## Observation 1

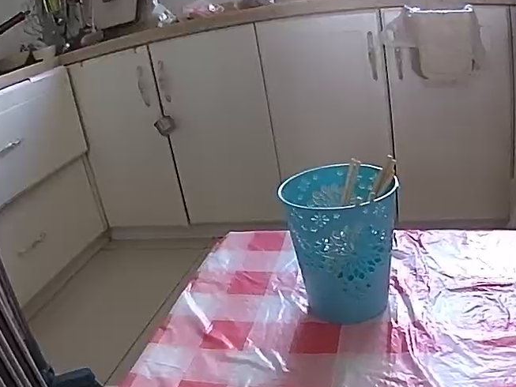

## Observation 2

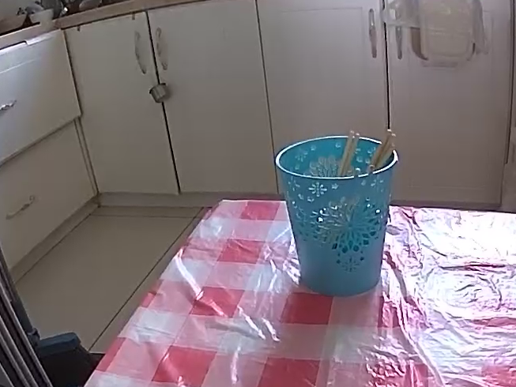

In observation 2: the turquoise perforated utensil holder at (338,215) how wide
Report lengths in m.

0.112

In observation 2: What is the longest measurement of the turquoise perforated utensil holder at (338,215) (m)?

0.197

